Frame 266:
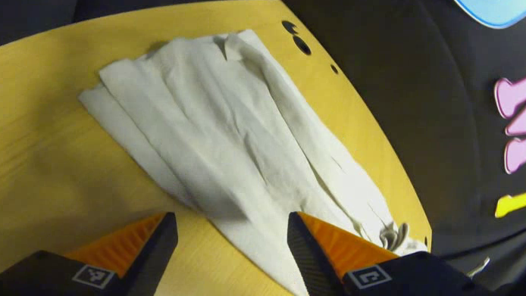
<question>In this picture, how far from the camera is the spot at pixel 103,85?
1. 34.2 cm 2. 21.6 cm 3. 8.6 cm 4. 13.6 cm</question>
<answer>4</answer>
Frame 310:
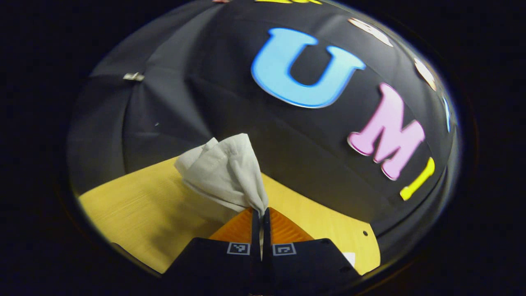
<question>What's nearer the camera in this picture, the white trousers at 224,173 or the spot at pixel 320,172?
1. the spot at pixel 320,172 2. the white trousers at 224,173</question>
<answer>2</answer>
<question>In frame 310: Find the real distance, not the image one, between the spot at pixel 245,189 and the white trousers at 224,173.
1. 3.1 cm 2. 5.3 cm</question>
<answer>1</answer>
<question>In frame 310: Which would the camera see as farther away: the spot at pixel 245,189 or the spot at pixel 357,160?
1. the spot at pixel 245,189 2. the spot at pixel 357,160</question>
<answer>2</answer>
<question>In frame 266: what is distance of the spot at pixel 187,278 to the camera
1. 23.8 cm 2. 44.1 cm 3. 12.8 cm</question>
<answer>3</answer>
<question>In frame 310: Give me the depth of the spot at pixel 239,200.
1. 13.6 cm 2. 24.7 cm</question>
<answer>1</answer>
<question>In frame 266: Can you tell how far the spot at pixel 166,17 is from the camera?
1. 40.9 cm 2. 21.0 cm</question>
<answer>2</answer>
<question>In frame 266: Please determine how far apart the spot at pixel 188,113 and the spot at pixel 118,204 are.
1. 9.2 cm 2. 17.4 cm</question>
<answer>1</answer>
